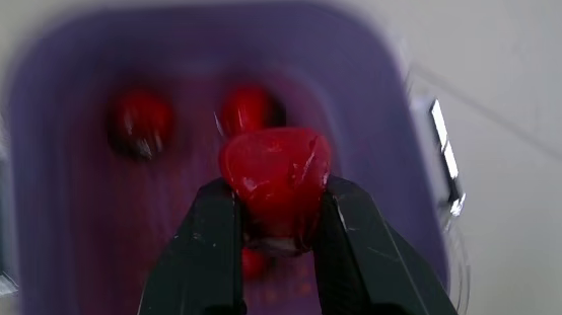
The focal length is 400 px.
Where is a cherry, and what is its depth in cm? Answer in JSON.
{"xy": [275, 165], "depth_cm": 7.9}
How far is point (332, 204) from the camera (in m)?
0.076
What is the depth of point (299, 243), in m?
0.083
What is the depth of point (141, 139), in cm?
17.9
